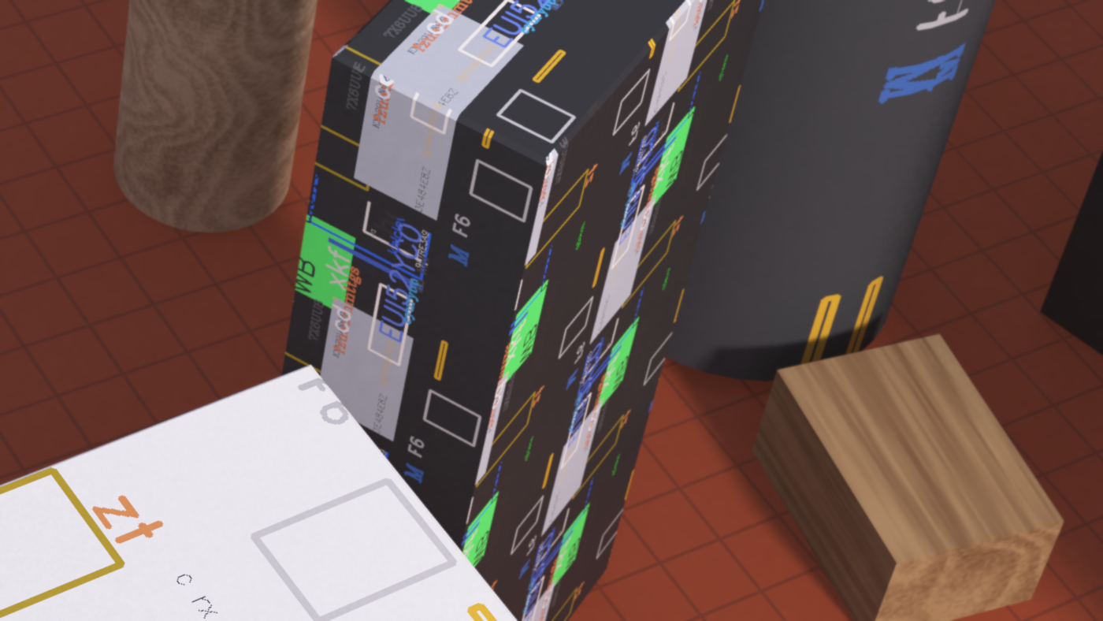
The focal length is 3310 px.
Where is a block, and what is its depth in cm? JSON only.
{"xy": [905, 484], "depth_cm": 67.2}
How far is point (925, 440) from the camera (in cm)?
68.2
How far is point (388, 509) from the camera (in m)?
0.403
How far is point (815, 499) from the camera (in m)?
0.684
